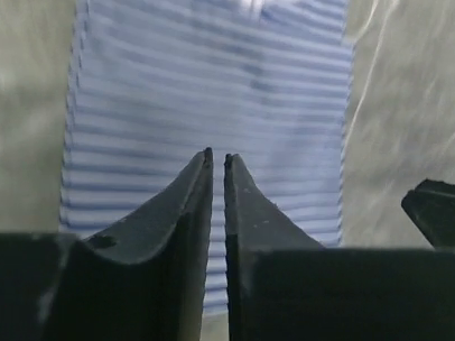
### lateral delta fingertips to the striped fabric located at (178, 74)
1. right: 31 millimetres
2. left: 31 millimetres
2

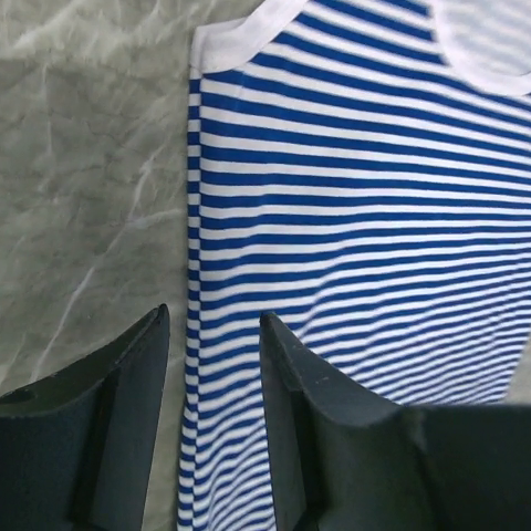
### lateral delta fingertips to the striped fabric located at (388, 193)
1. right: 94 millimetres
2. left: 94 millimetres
1

